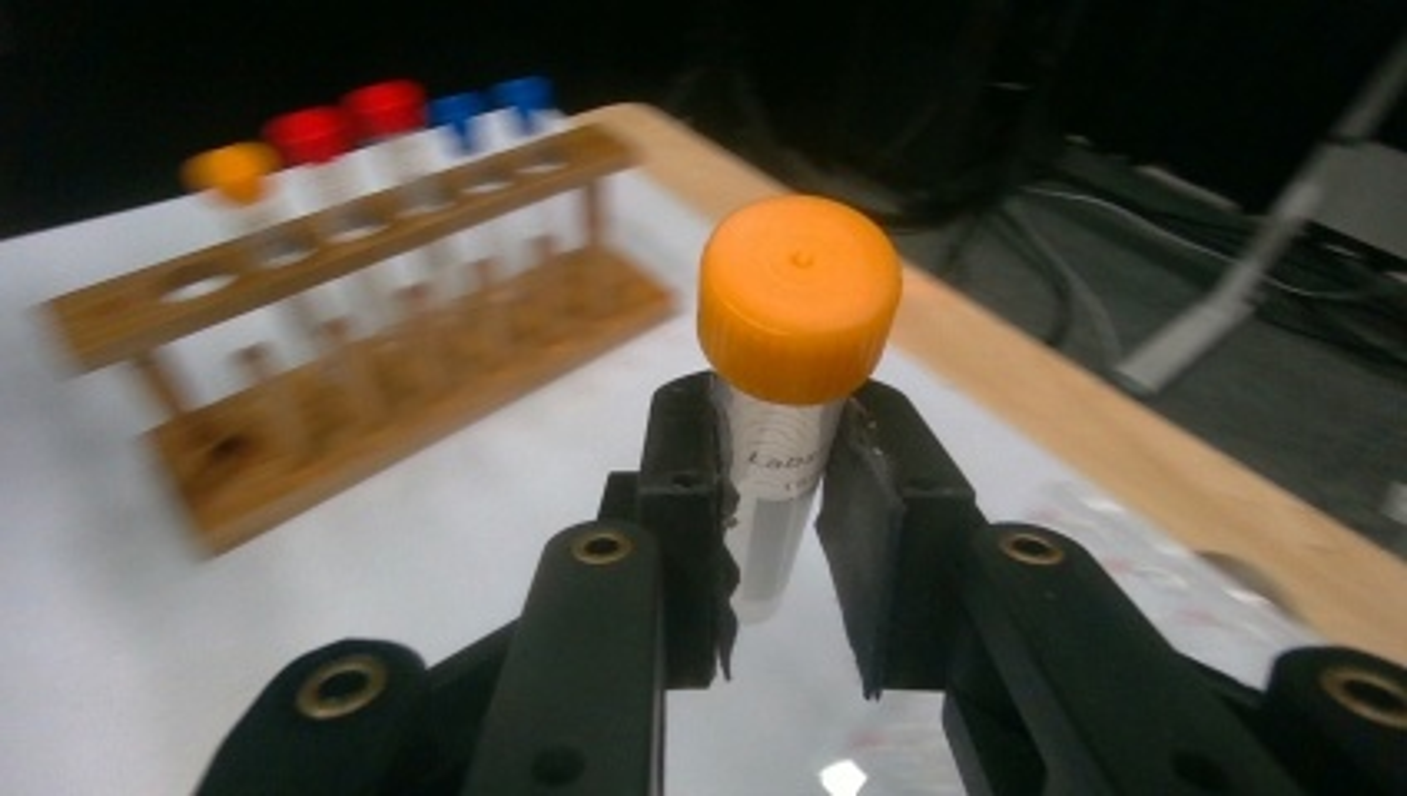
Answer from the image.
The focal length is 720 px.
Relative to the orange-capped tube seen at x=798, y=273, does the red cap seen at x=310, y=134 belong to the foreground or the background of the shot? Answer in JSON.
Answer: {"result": "the background"}
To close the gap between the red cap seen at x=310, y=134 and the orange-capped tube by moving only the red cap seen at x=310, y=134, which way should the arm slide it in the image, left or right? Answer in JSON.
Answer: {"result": "right"}
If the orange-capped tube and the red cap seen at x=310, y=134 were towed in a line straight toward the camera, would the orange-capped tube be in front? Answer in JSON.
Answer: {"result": "yes"}
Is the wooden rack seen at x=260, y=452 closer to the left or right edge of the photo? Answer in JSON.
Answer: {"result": "left"}
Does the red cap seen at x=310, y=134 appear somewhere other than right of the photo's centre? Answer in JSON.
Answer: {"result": "yes"}
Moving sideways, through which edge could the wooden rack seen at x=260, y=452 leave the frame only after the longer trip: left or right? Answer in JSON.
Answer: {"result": "right"}
